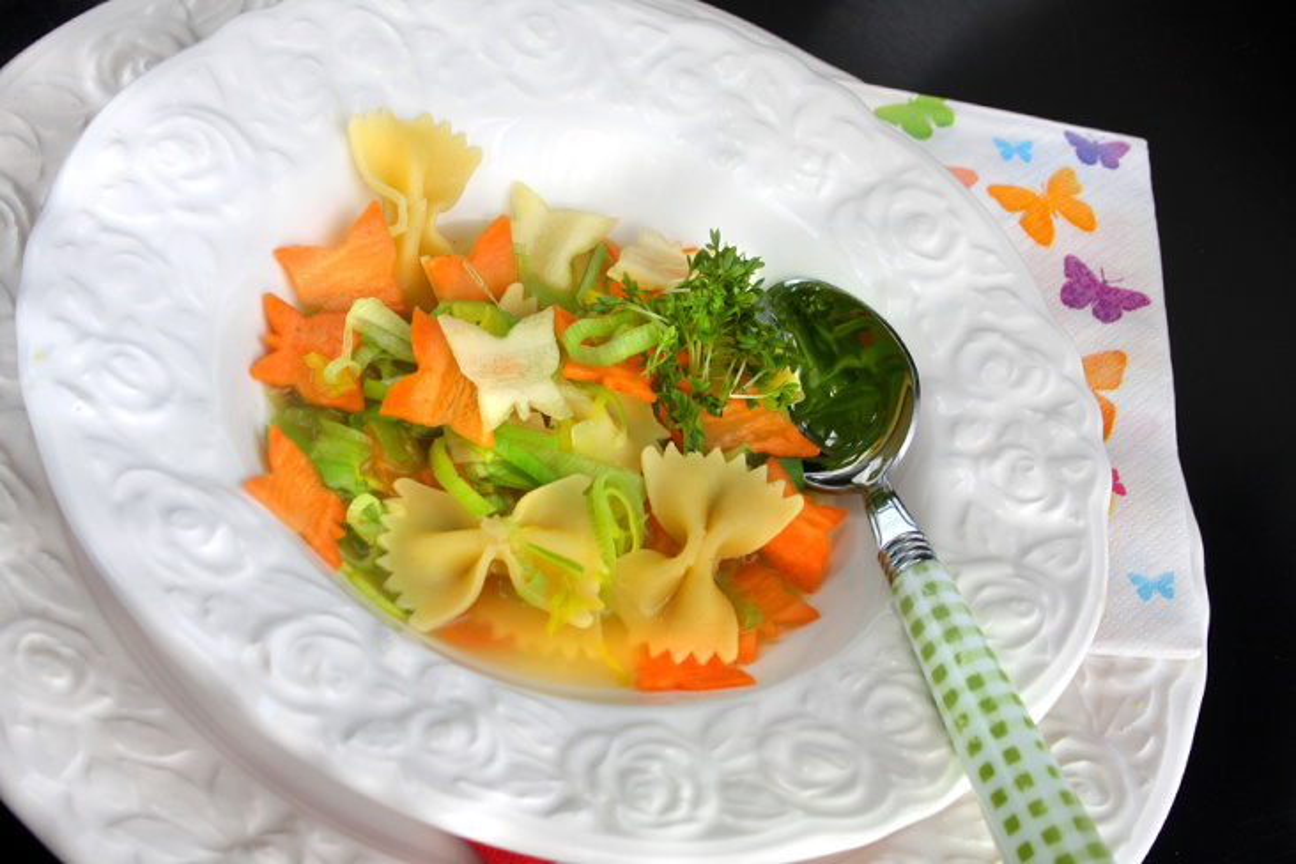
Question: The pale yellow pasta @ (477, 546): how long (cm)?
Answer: 4.3 cm or so.

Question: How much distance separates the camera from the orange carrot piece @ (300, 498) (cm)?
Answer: 30.5 cm.

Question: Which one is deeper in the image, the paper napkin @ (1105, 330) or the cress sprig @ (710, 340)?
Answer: The paper napkin lies farther out.

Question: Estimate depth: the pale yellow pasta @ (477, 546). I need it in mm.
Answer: The pale yellow pasta @ (477, 546) sits about 315 mm away.

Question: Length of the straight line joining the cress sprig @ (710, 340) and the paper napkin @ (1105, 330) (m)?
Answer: About 0.125 m apart.

